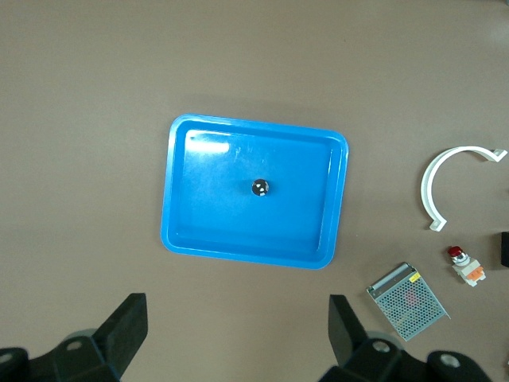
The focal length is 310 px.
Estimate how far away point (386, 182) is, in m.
0.607
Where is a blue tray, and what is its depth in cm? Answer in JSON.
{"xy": [215, 215], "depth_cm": 61.0}
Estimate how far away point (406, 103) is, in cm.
59.3
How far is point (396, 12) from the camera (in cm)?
57.7
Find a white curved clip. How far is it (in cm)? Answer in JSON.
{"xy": [495, 155], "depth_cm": 58.1}
